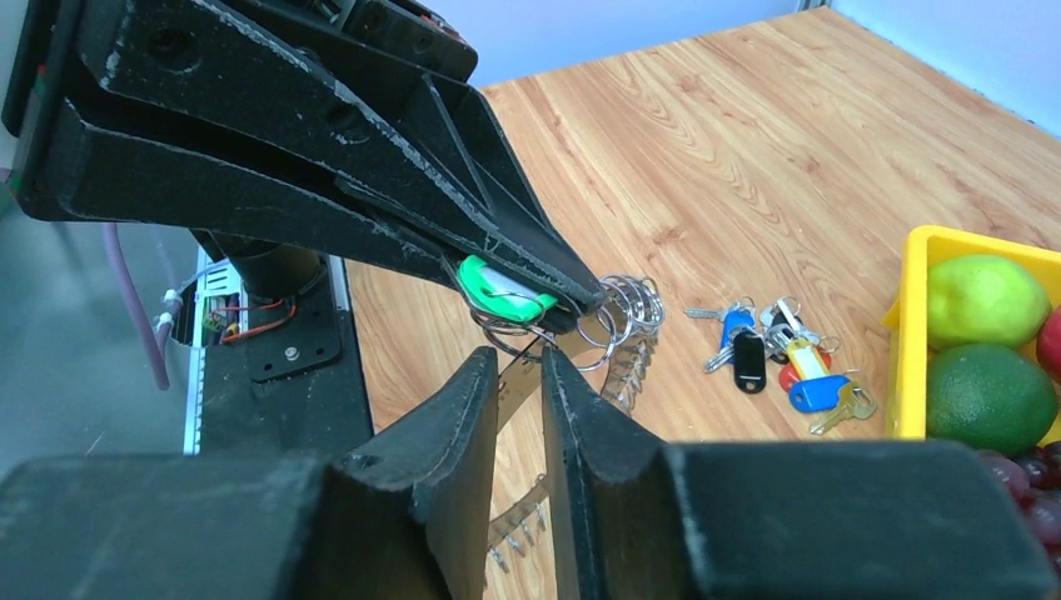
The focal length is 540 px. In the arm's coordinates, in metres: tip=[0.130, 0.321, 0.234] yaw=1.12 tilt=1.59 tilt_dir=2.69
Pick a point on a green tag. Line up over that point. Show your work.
Green tag: pixel (498, 296)
Going straight down, the gripper lands at: (503, 361)
Error right in the image ≈ 0.001 m
Error up in the image ≈ 0.000 m
Image right, in the arm's axes = (cos(yaw), sin(yaw)) = (cos(1.12), sin(1.12)) = (0.436, 0.900)
Image up, in the arm's axes = (-sin(yaw), cos(yaw)) = (-0.900, 0.436)
Move = error right · image right + error up · image up = 0.001 · (0.436, 0.900) + 0.000 · (-0.900, 0.436) = (0.000, 0.001) m
New position = tip + move = (0.130, 0.321) + (0.000, 0.001) = (0.130, 0.322) m
Length of the move = √(0.000² + 0.001²) = 0.001 m
Already lined up (within 0.02 m)? 0.001 < 0.02, so yes
